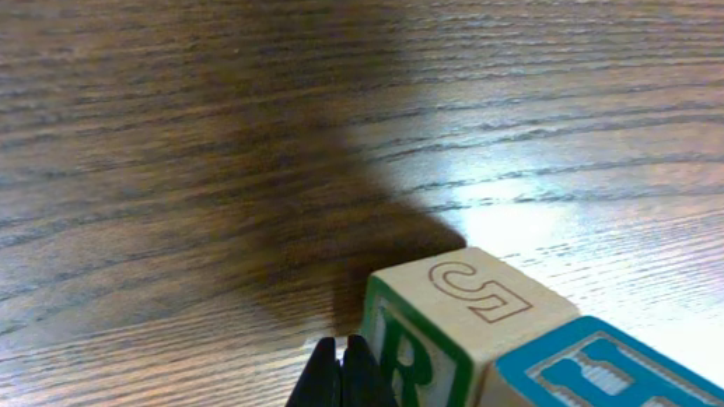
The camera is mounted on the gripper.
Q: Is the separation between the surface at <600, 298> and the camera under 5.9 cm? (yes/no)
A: No.
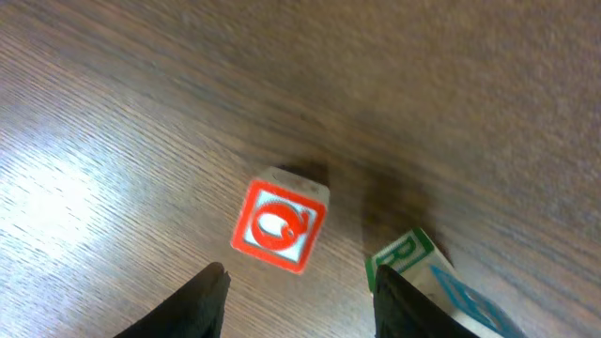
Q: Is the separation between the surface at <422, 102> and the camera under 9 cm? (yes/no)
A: No.
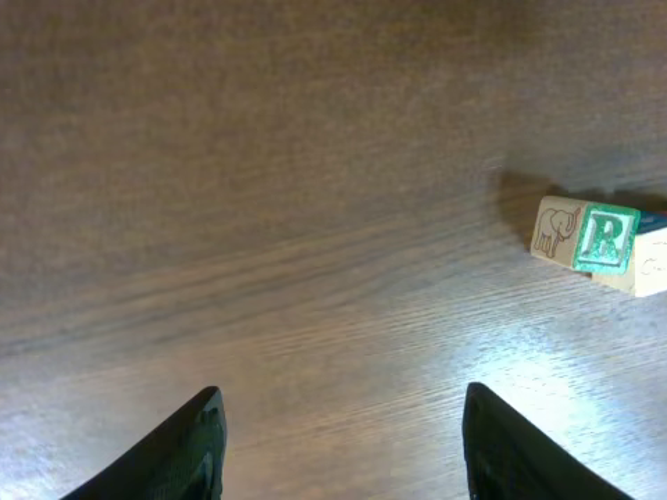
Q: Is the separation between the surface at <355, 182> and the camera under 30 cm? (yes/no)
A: Yes.
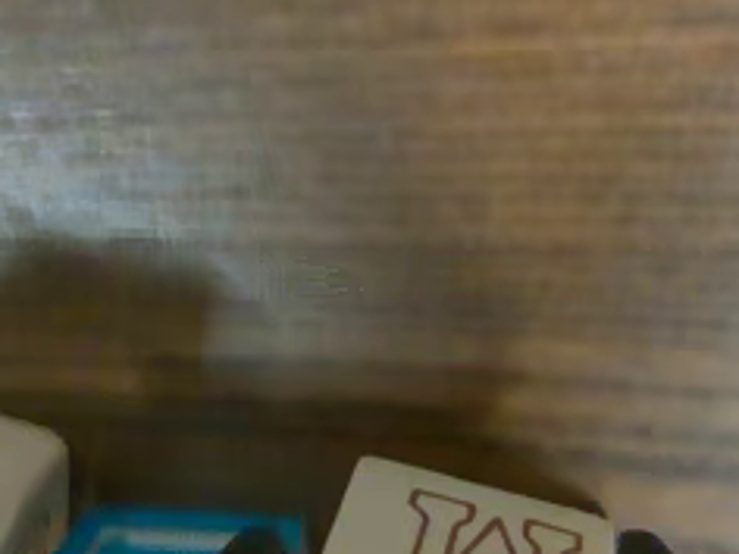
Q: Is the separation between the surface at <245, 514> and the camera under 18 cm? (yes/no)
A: Yes.
